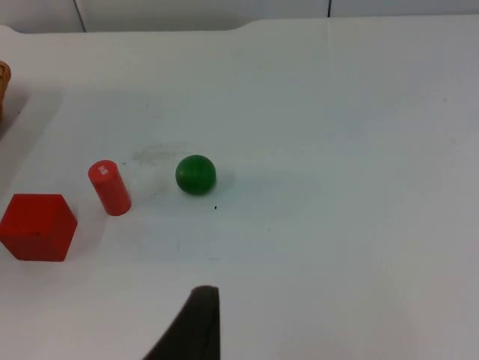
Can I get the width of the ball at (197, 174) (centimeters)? 4.3 cm.
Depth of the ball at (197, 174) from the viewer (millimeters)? 482 mm.
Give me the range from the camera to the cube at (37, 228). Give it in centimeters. 42.7 cm.
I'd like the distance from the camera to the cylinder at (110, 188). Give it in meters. 0.459 m.
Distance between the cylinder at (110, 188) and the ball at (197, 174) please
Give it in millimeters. 89 mm.
